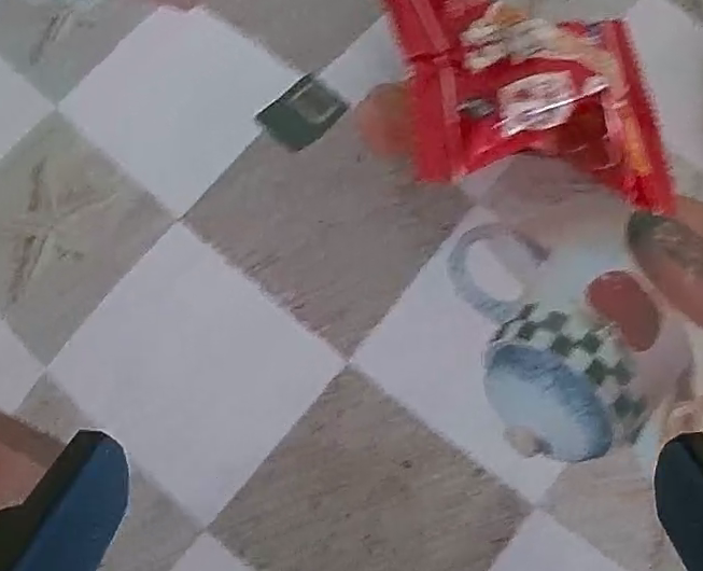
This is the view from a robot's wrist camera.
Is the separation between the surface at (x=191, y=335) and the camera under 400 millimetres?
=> Yep
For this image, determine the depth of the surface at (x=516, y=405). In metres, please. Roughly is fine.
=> The surface at (x=516, y=405) sits about 0.18 metres away.
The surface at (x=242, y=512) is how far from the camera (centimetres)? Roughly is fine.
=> Roughly 17 centimetres from the viewpoint.
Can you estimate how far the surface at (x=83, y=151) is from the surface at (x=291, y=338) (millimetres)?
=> approx 95 millimetres
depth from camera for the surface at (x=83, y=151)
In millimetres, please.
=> Approximately 204 millimetres.
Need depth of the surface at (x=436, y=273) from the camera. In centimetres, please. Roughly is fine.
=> I'd estimate 19 centimetres.
